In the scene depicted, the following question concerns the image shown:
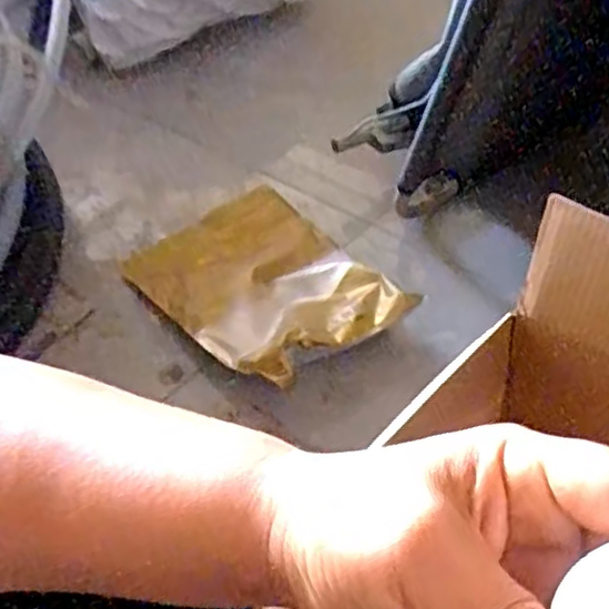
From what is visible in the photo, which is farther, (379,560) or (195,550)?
(195,550)

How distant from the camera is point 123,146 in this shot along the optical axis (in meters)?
1.316

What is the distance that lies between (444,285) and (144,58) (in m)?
0.695

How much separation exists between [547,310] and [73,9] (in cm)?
108.1

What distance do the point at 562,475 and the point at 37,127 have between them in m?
1.146

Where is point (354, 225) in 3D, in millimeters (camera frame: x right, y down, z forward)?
(87, -133, 1301)

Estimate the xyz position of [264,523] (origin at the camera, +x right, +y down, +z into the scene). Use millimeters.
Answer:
(-12, 63, 215)

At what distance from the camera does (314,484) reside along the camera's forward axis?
21.8 centimetres

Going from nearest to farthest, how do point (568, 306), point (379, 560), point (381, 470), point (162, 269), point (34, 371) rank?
1. point (379, 560)
2. point (381, 470)
3. point (34, 371)
4. point (568, 306)
5. point (162, 269)

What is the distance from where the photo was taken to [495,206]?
1173mm

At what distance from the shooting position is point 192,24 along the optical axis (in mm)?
1489

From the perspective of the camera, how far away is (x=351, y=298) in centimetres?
96.7

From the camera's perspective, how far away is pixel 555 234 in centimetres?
53.8

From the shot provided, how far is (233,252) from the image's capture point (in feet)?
3.840

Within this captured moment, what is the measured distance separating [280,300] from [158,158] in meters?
0.482

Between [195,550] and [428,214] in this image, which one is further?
[428,214]

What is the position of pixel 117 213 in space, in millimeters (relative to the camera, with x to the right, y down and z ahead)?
(-334, -160, 1417)

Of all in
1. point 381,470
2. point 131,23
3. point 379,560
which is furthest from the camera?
point 131,23

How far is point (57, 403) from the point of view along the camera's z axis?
0.272 meters

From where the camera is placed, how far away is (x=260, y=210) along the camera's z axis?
119.9 centimetres

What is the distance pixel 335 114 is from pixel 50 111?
94.0 cm

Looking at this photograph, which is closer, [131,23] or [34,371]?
[34,371]

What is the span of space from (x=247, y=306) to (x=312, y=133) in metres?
1.102
